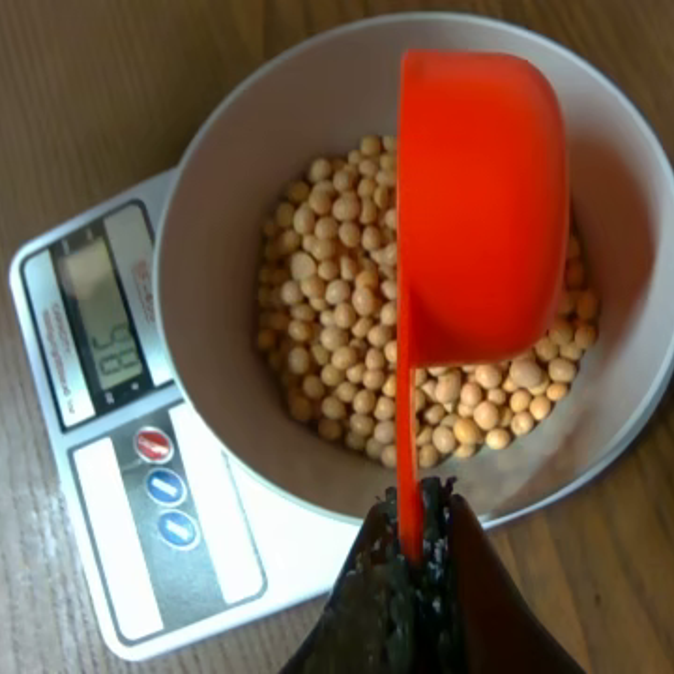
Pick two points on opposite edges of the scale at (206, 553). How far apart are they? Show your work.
Physical size ≈ 15.4 cm
Opposite edges: (54, 229), (249, 620)
Size in pixels = √((249 - 54)² + (620 - 229)²) = 437 px
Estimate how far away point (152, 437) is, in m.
0.202
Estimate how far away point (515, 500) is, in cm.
13.3
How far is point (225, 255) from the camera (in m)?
0.159
